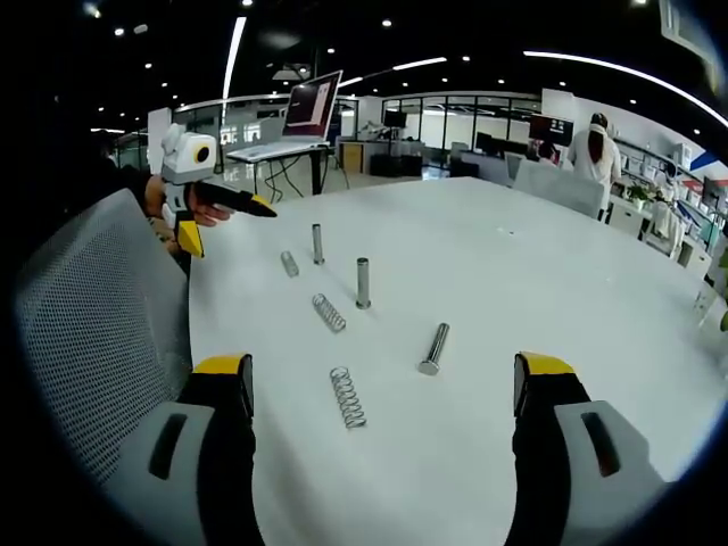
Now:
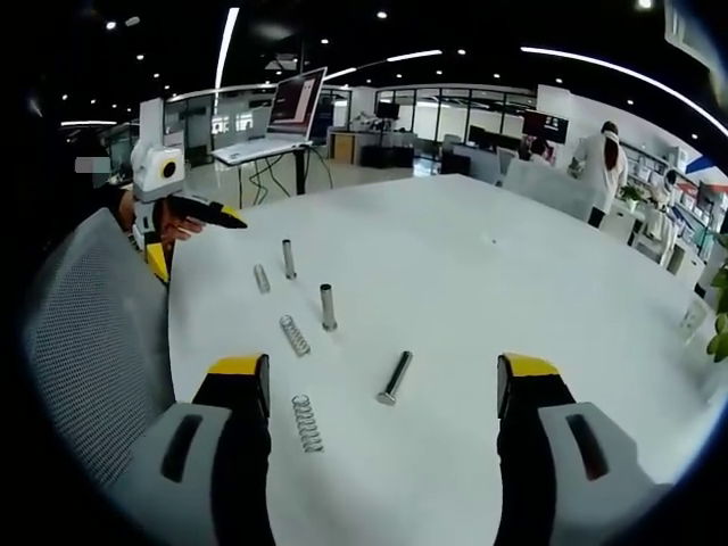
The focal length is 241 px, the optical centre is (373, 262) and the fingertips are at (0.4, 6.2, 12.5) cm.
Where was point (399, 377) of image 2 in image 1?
[439, 346]
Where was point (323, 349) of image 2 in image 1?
[358, 326]
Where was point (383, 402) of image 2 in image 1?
[425, 371]
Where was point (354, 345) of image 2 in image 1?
[389, 321]
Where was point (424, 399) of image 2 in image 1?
[464, 368]
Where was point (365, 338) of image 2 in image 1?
[400, 314]
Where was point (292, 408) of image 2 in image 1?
[331, 382]
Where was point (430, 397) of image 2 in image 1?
[470, 365]
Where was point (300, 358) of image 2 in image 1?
[336, 334]
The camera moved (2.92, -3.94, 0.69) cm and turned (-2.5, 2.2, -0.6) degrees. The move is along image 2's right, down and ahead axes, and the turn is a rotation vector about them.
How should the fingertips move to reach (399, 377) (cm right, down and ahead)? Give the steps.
In image 1: (439, 346)
Lens distortion: too large to triangulate
Depth ≈ 21.8 cm
Right of the camera ≈ 2.6 cm
Down from the camera ≈ 11.3 cm
Offset = (right, down, depth) − fingertips = (2.6, 11.3, 21.8) − (0.4, 6.2, 12.5) = (2.2, 5.1, 9.3) cm
Would closing now pinch that exact spot? no
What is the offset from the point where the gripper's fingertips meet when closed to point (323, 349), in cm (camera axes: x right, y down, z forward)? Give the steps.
In image 1: (358, 326)
Lens distortion: too large to triangulate
Depth ≈ 24.7 cm
Right of the camera ≈ -5.4 cm
Down from the camera ≈ 9.5 cm
Offset = (right, down, depth) − fingertips = (-5.4, 9.5, 24.7) − (0.4, 6.2, 12.5) = (-5.8, 3.3, 12.2) cm
Would closing now pinch that exact spot? no
